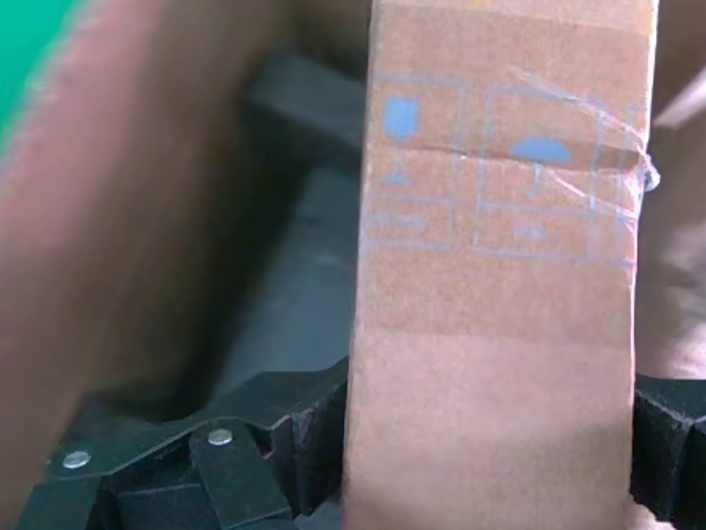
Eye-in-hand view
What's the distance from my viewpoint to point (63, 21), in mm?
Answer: Depth: 552mm.
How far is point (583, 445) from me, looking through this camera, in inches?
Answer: Approximately 4.6in.
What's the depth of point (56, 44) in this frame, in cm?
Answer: Its depth is about 55.1cm.
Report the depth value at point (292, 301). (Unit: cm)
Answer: Approximately 50.2cm.
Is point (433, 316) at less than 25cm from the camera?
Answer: yes
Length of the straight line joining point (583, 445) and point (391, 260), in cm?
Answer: That's roughly 4.7cm.
